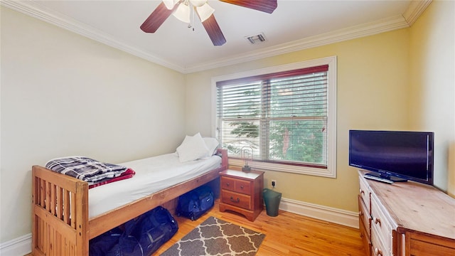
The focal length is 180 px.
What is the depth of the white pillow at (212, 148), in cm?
306.5
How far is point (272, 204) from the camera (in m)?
2.44
